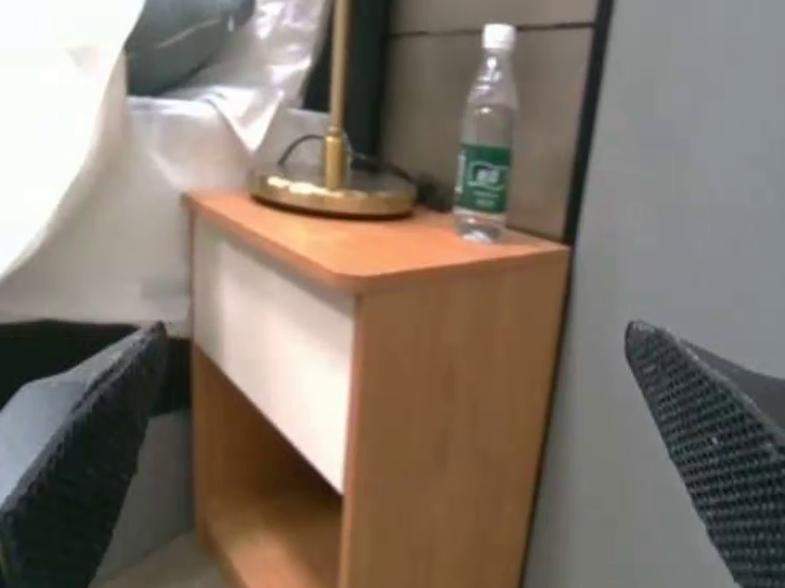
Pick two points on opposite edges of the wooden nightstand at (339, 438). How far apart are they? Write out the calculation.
True span ≈ 52.0 cm
Endpoints: (193, 423), (539, 459)
Span in the image = √((539 − 193)² + (459 − 423)²) = 348 px
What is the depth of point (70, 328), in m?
0.696
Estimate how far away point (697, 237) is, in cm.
52.5
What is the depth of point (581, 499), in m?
0.658
